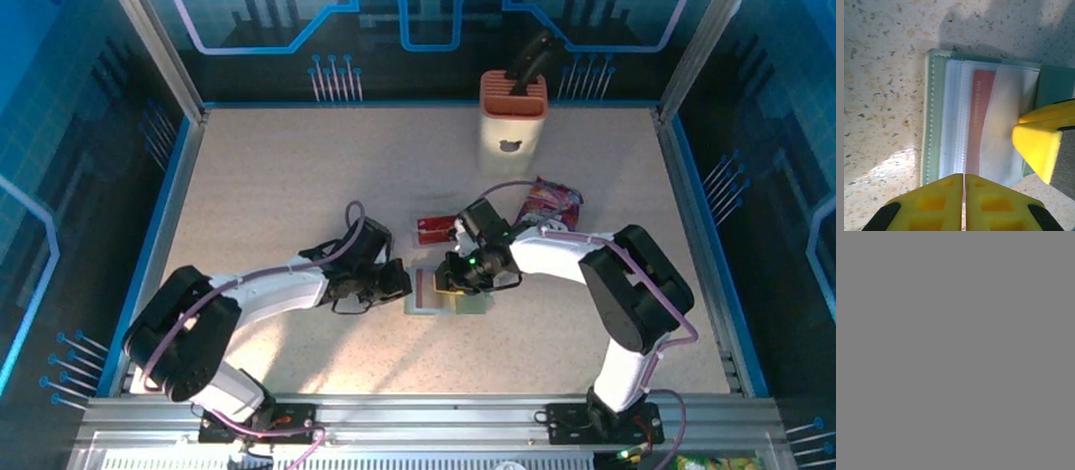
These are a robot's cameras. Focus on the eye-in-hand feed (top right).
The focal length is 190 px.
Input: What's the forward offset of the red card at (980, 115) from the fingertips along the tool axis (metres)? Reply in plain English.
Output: Only counting the approach direction, the red card at (980, 115) is forward of the fingertip plane by 0.039 m.
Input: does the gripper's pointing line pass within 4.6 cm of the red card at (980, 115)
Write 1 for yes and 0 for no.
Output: 1
